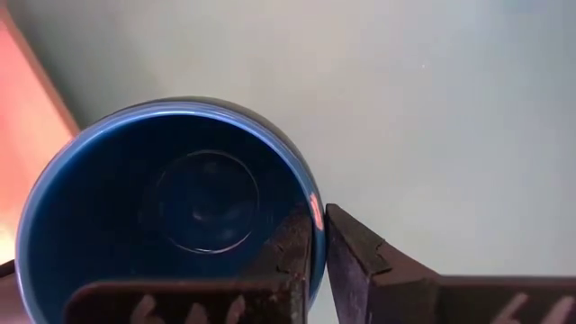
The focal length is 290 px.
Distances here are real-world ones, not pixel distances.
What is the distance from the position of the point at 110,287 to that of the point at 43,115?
21.9 cm

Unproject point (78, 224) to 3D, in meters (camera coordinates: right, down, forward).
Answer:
(-0.076, 0.021, 0.103)

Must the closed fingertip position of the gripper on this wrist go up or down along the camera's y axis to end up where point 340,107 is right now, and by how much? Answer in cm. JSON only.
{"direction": "up", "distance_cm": 6.5}

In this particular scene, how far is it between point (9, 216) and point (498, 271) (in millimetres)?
361

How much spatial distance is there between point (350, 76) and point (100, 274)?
0.205 meters

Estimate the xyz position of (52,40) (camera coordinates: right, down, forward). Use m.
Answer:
(-0.197, -0.104, 0.239)

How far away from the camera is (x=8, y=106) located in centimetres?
19.4

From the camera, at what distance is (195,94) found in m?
0.237

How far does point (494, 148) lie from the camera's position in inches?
8.97

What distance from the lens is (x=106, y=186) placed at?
11.2 centimetres

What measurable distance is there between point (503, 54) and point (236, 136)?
0.226 meters

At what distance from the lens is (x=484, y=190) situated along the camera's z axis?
9.00 inches

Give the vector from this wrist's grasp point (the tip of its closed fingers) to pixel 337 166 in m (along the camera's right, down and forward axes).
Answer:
(0.028, -0.017, 0.123)

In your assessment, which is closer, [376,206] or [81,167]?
[81,167]

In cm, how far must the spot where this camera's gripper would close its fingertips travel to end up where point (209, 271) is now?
6.5

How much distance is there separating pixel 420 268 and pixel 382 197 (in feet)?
0.579

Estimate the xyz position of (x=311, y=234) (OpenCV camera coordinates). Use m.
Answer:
(0.006, 0.020, 0.083)

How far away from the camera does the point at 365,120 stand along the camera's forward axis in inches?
9.11

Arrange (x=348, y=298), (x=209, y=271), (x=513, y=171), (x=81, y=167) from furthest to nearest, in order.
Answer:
1. (x=513, y=171)
2. (x=209, y=271)
3. (x=81, y=167)
4. (x=348, y=298)

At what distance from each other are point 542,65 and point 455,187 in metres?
0.117

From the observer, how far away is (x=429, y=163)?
23.0 cm

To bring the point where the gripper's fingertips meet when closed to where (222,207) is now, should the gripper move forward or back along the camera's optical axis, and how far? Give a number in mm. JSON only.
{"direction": "forward", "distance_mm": 37}

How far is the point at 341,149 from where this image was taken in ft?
0.762

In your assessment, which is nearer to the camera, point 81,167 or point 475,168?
point 81,167

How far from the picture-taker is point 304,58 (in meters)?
0.233

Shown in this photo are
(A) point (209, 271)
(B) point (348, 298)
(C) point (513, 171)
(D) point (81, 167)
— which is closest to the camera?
(B) point (348, 298)

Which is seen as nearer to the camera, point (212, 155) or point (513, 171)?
point (212, 155)
